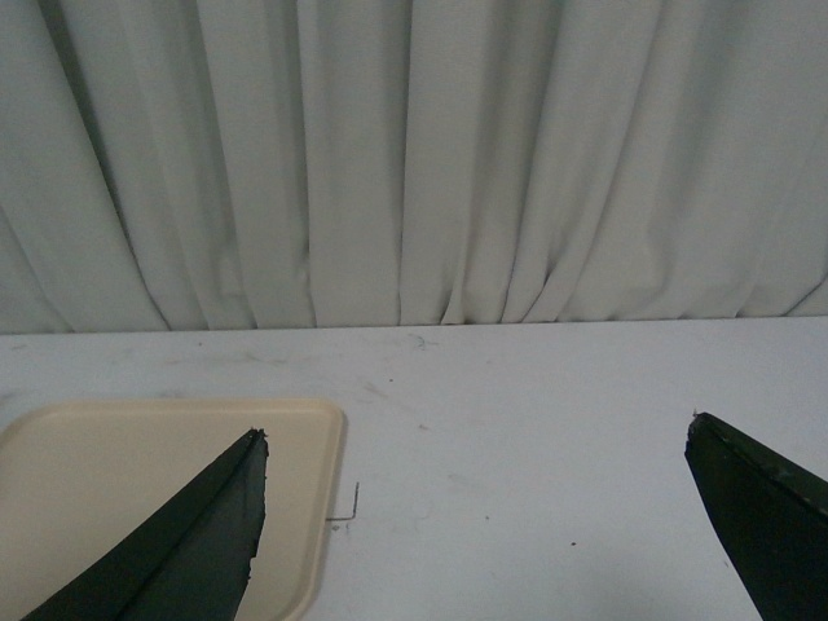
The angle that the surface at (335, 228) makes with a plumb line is 9 degrees.
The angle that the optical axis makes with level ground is 30 degrees.
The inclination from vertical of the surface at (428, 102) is 3 degrees.
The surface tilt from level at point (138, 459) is 1 degree.
